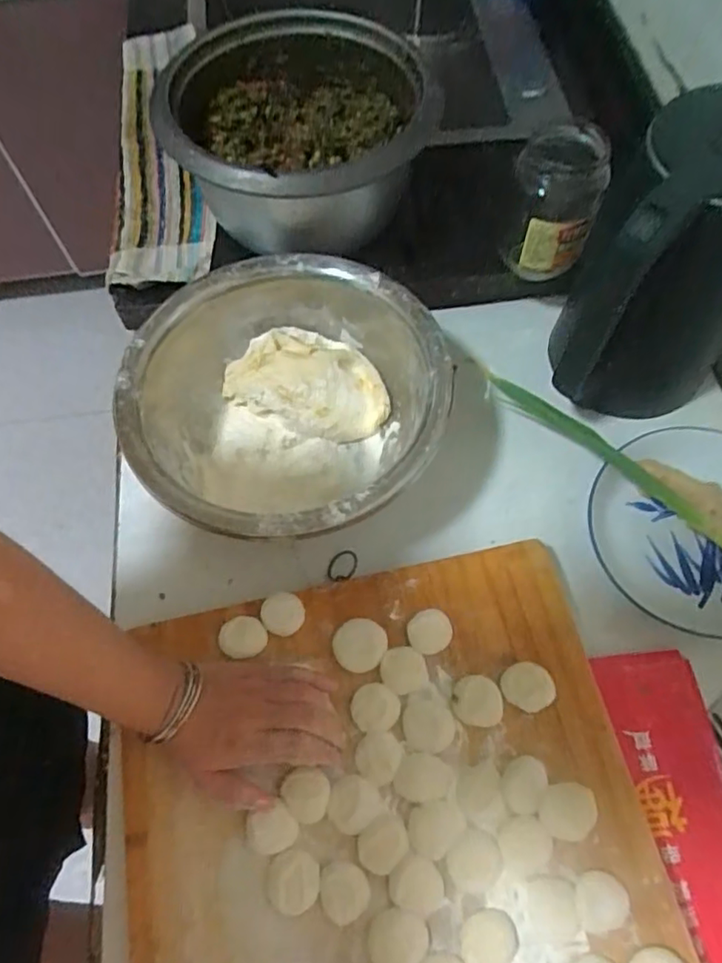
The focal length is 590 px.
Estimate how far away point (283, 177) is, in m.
0.503
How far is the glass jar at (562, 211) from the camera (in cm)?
53.3
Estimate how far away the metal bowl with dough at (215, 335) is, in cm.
52.4
